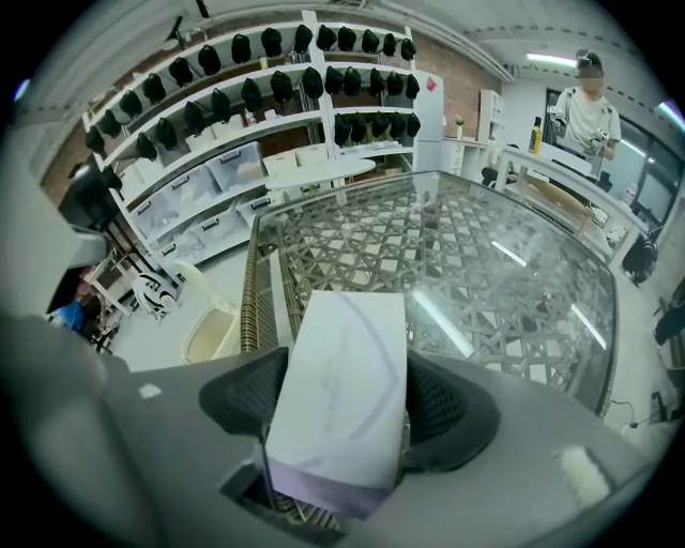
The estimated depth of the point at (384, 369) from the camera is 2.8 inches.
The estimated depth of the point at (322, 136) from the camera is 60.3 inches.
The estimated depth of the point at (214, 321) from the camera is 20.0 inches.
The estimated depth of the point at (293, 192) from the camera is 50.5 inches.
The estimated depth of the point at (398, 364) from the camera is 2.8 inches.
The estimated depth of the point at (248, 193) from the camera is 52.9 inches.
